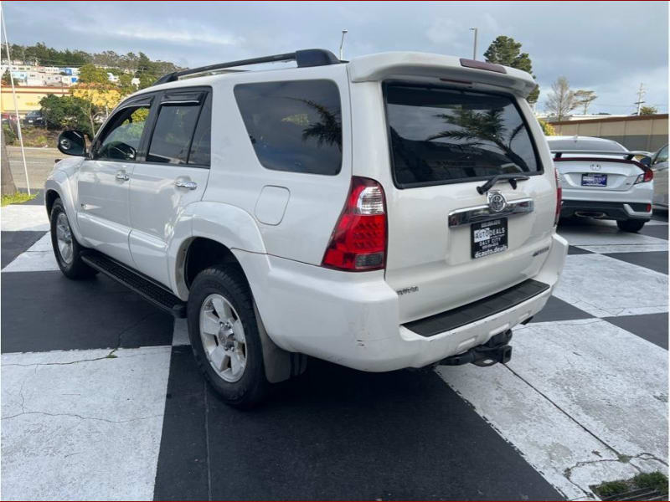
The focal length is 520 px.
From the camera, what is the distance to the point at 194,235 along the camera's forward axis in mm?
3004

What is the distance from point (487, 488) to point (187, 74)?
10.8ft

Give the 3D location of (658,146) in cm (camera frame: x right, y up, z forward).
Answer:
(1715, 553, 2734)

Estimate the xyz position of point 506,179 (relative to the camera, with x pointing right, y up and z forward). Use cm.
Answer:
(93, 39, 279)

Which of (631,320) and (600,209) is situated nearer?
(631,320)

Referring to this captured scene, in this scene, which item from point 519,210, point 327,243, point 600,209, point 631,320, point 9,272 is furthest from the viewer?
point 600,209

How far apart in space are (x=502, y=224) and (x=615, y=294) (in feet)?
10.4

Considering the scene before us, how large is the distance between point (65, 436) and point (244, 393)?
94 centimetres

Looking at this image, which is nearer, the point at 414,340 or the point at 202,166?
the point at 414,340

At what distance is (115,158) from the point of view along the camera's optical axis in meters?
4.14

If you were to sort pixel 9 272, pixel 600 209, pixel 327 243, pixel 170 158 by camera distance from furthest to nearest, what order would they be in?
pixel 600 209 → pixel 9 272 → pixel 170 158 → pixel 327 243

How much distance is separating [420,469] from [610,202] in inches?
258

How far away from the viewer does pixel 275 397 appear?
121 inches

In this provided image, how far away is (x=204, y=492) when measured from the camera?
232 centimetres

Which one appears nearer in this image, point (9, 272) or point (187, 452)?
point (187, 452)

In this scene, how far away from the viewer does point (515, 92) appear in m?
3.10

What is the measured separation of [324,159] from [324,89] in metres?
0.34

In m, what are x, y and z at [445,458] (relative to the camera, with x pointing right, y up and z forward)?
(0.56, -1.05, 2.60)

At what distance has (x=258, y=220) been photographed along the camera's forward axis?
2.55m

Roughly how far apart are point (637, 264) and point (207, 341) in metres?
5.62

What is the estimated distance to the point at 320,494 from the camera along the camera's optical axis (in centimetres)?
233

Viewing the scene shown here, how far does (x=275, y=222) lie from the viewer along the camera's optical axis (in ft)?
8.07

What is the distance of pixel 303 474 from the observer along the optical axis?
2447mm
